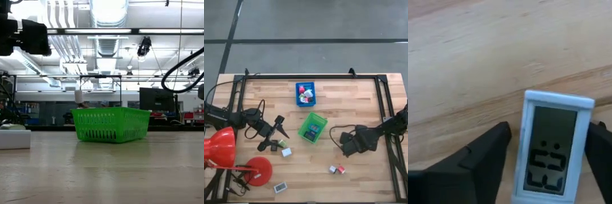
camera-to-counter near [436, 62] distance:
11.3 cm
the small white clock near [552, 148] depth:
9.8 cm
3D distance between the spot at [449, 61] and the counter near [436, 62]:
0.8 cm
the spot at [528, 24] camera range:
10.4 cm
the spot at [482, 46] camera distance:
10.9 cm
